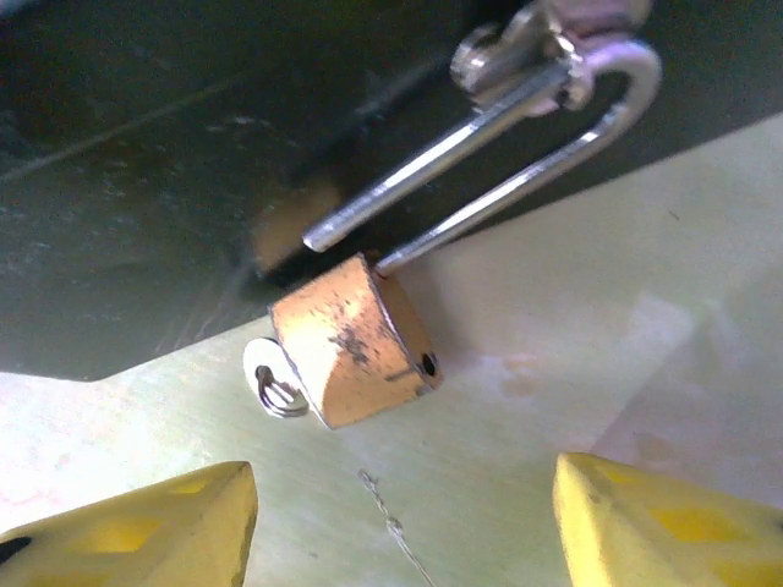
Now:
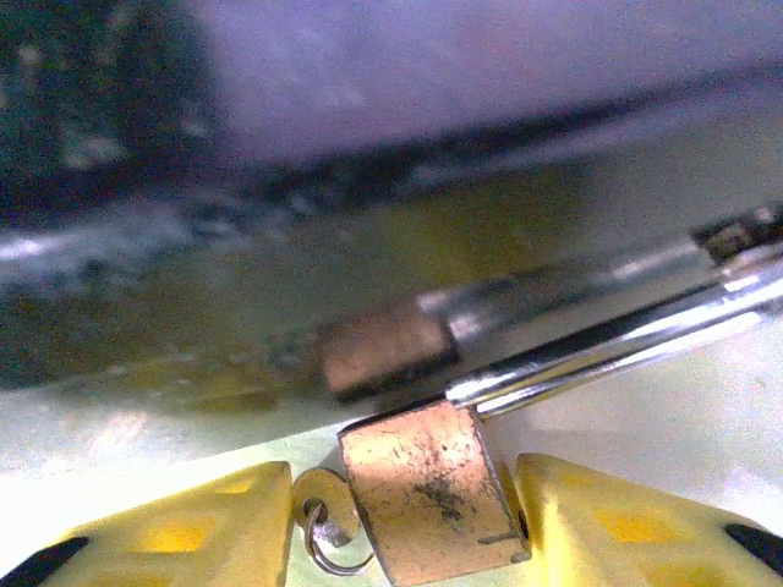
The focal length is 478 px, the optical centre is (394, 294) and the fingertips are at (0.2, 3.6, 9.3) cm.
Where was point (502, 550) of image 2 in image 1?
[406, 385]
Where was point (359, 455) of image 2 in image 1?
[285, 319]
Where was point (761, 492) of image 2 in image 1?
[667, 315]
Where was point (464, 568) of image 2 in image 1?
[379, 404]
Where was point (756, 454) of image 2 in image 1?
[665, 282]
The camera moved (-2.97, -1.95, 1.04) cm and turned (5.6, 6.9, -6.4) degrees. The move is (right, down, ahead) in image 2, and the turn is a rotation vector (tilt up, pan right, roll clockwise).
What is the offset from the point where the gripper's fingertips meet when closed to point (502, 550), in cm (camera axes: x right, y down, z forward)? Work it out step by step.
Match in image 1: (406, 385)
Lens distortion: small
Corrected for the turn = (406, 385) rotated by (-5.6, -6.9, 6.4) degrees = (335, 433)
Parallax in x = 335 − 502 = -167 px
Pixels from centre = 335 − 394 = -59 px
Depth = (focal length × move right − pixels from centre × move ahead) ÷ parallax = (478 × (-2.97) − (-59) × 1.04) ÷ (-167) = (-1419.66 − (-61.36)) ÷ (-167) = -1358.3 ÷ (-167) = 8.1 cm
Right of the camera = (x − centre x) × depth ÷ focal length = (502 − 394) × 8.1 ÷ 478 = 1.8 cm
Down from the camera = (y − centre y) × depth ÷ focal length = (550 − 294) × 8.1 ÷ 478 = 4.3 cm
From the fingertips = (right, down, depth) − fingertips = (1.8, 4.3, 8.1) − (0.2, 3.6, 9.3) = (1.6, 0.7, -1.2) cm
Between the fingers? yes
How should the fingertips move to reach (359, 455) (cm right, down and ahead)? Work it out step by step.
Match in image 1: (285, 319)
Lens distortion: small
Corrected for the turn = (285, 319) rotated by (-5.6, -6.9, 6.4) degrees = (216, 352)
Parallax in x = 216 − 359 = -143 px
Pixels from centre = 216 − 394 = -178 px
Depth = (focal length × move right − pixels from centre × move ahead) ÷ parallax = (478 × (-2.97) − (-178) × 1.04) ÷ (-143) = (-1419.66 − (-185.12)) ÷ (-143) = -1234.54 ÷ (-143) = 8.6 cm
Right of the camera = (x − centre x) × depth ÷ focal length = (359 − 394) × 8.6 ÷ 478 = -0.6 cm
Down from the camera = (y − centre y) × depth ÷ focal length = (455 − 294) × 8.6 ÷ 478 = 2.9 cm
From the fingertips = (right, down, depth) − fingertips = (-0.6, 2.9, 8.6) − (0.2, 3.6, 9.3) = (-0.8, -0.7, -0.7) cm
Between the fingers? yes
